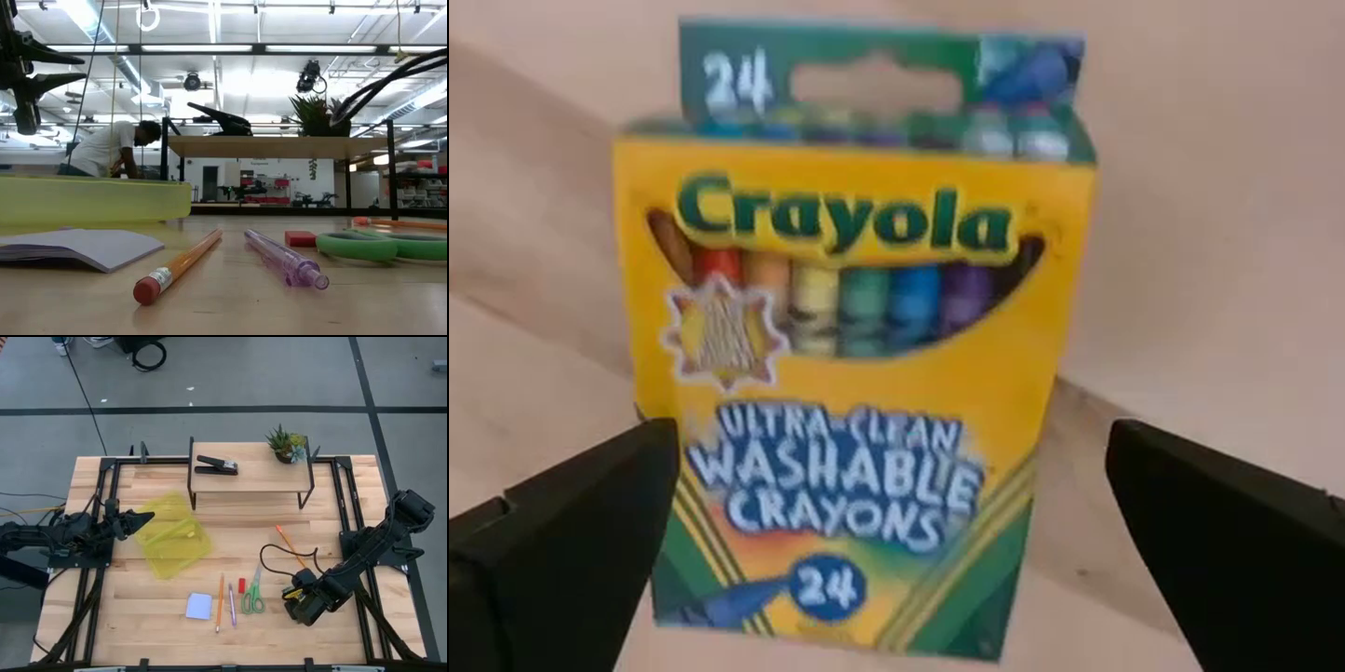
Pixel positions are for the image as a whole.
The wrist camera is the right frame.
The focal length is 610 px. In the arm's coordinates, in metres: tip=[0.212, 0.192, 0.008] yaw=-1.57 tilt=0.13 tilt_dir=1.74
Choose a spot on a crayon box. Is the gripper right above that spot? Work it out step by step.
Crayon box: at (858, 354)
Spot straight below the gripper: (914, 420)
Error right in the picture ≈ -0.011 m
Error up in the picture ≈ 0.013 m
Picture right, in the arm's axes = (cos(yaw), sin(yaw)) = (cos(-1.57), sin(-1.57)) = (0.001, -1.000)
Picture up, in the arm's axes = (-sin(yaw), cos(yaw)) = (1.000, 0.001)
Move = error right · picture right + error up · picture up = -0.011 · (0.001, -1.000) + 0.013 · (1.000, 0.001) = (0.013, 0.011) m
Target = tip + move = (0.212, 0.192) + (0.013, 0.011) = (0.225, 0.203) m
Length of the move = √(0.013² + 0.011²) = 0.017 m
Lined up (within 0.02 m)? 0.017 < 0.02, so yes
